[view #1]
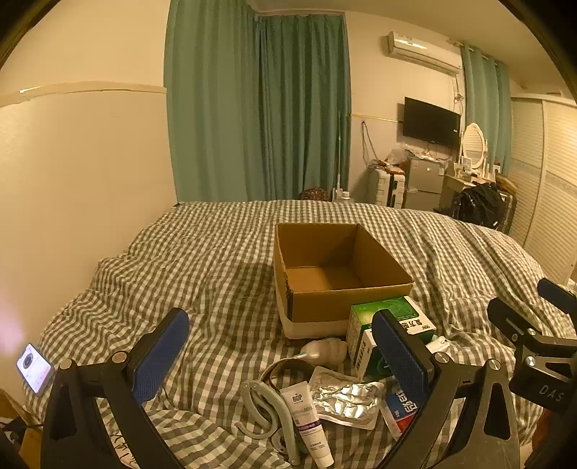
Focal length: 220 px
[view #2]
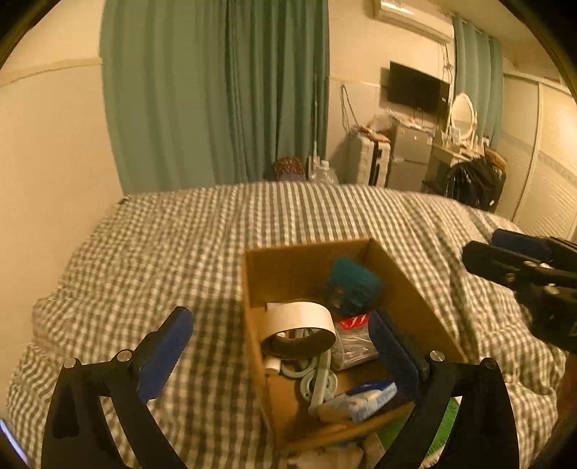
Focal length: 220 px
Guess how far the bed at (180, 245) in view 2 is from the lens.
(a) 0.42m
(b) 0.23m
a
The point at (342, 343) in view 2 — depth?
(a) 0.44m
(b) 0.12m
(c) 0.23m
c
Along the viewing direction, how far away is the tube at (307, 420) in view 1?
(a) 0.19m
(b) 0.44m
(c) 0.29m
a
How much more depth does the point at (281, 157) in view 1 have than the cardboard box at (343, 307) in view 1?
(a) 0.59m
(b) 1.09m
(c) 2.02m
c
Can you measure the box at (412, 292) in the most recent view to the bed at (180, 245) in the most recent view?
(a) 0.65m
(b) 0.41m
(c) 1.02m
b
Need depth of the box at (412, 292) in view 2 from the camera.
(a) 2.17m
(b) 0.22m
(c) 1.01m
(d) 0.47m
b
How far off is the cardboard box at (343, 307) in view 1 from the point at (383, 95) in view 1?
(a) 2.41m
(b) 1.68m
a
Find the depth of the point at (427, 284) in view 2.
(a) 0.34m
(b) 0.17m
a
